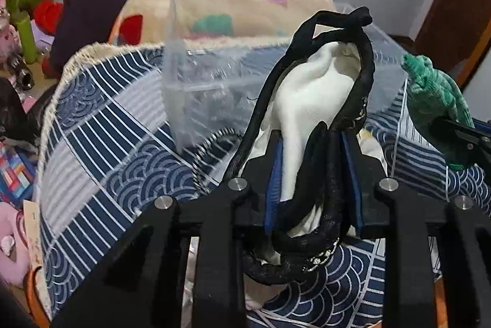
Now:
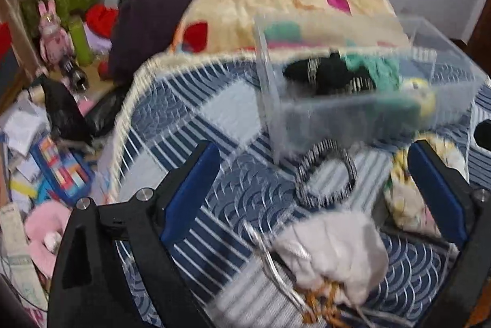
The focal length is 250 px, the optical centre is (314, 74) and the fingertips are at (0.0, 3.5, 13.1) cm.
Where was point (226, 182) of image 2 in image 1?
[130, 169]
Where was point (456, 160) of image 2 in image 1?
[373, 148]
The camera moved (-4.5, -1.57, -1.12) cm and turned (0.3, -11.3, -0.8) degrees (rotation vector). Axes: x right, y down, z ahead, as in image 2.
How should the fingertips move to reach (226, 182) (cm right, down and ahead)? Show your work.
Same point in image 1: (130, 169)
Lens distortion: too large to triangulate
Estimated depth ≈ 19.6 cm
Right of the camera ≈ -7.8 cm
Down from the camera ≈ 9.5 cm
Offset = (right, down, depth) - fingertips = (-7.8, 9.5, 19.6) - (0.0, 3.5, 13.1) = (-7.8, 6.0, 6.5) cm
Between the fingers? no
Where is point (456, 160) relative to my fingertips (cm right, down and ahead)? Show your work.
Same point in image 1: (373, 148)
Lens distortion: too large to triangulate
Estimated depth ≈ 18.2 cm
Right of the camera ≈ 12.3 cm
Down from the camera ≈ 7.5 cm
Offset = (right, down, depth) - fingertips = (12.3, 7.5, 18.2) - (0.0, 3.5, 13.1) = (12.3, 4.0, 5.1) cm
Between the fingers? no
